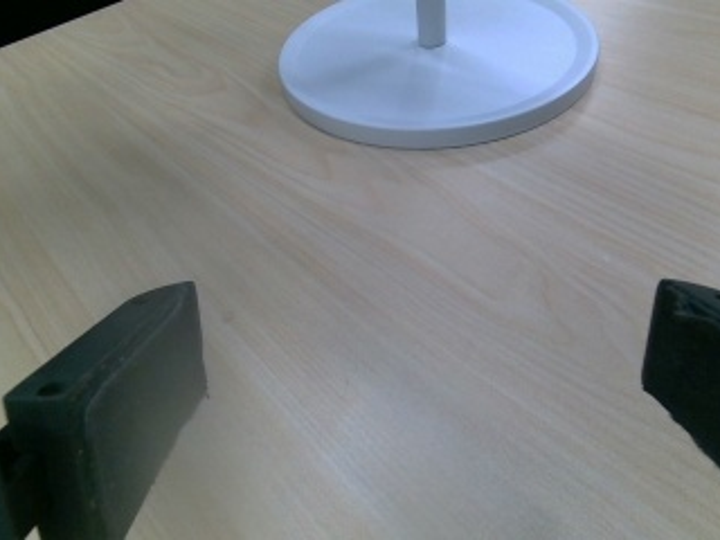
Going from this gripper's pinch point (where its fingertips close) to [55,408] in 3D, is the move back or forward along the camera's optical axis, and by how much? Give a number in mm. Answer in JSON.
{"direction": "back", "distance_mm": 54}

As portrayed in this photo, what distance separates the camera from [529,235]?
0.711ft

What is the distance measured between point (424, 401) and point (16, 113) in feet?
1.176

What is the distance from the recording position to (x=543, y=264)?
8.05 inches

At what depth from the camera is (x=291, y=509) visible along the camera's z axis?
15.5 centimetres

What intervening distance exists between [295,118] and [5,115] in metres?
0.219

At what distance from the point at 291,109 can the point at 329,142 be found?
0.159 ft

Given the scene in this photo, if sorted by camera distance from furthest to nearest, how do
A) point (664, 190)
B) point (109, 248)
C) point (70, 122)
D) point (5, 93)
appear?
point (5, 93), point (70, 122), point (109, 248), point (664, 190)

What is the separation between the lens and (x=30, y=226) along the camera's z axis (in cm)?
26.7

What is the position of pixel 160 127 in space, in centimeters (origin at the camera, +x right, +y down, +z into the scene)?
(-12.7, -9.1, 31.7)

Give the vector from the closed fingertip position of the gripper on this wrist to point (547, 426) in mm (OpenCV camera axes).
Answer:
(50, 46, 49)

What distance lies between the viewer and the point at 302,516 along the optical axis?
154 mm

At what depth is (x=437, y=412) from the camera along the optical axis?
169 mm

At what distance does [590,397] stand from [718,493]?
0.044 metres

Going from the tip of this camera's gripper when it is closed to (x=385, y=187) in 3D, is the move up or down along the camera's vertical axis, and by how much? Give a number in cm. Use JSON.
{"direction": "up", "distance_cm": 4.8}

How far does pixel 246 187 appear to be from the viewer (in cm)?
26.4

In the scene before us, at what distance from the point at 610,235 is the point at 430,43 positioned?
181 mm

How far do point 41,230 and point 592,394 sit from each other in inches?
10.79

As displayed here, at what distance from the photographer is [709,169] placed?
0.228 meters

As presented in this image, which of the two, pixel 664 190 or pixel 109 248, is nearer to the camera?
pixel 664 190

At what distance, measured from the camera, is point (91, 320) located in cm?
21.7

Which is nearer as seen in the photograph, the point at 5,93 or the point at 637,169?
the point at 637,169

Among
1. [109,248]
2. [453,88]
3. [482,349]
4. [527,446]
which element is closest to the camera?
[527,446]

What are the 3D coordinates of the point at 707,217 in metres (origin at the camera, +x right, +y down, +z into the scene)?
(0.154, -0.023, 0.209)

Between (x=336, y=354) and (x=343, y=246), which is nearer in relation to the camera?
(x=336, y=354)

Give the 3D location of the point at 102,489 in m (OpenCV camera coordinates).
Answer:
(-0.032, 0.027, 0.062)

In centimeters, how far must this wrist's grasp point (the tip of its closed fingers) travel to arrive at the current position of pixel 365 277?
10.2
